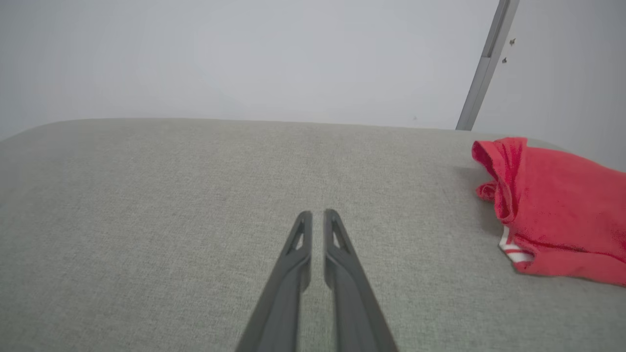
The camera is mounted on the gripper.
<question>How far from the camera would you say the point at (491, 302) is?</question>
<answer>17.2cm</answer>
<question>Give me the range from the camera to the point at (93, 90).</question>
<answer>65.8cm</answer>
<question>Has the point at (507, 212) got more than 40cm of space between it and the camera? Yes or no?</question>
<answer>no</answer>
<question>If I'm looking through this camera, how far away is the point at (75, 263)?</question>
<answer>20.5cm</answer>
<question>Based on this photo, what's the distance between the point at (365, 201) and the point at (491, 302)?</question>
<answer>12.9cm</answer>
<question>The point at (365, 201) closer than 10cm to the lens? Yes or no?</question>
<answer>no</answer>
